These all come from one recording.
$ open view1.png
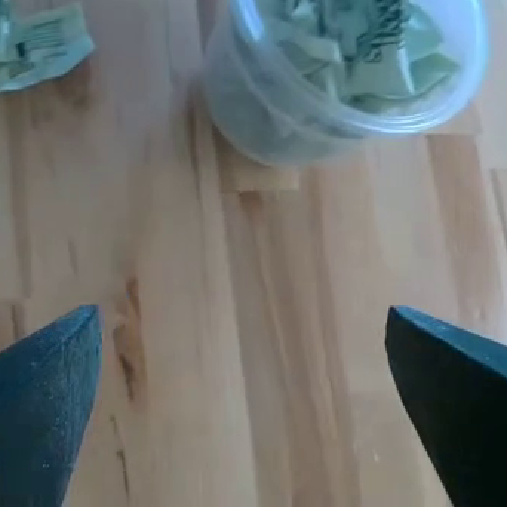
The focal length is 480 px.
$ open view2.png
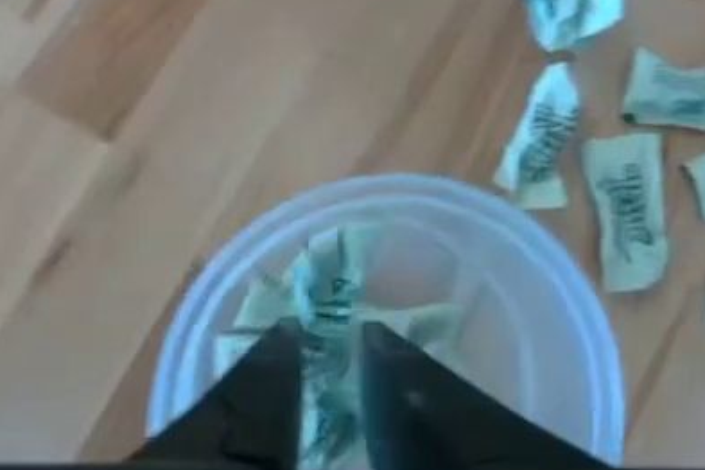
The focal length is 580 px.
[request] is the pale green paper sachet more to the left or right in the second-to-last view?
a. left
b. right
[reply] a
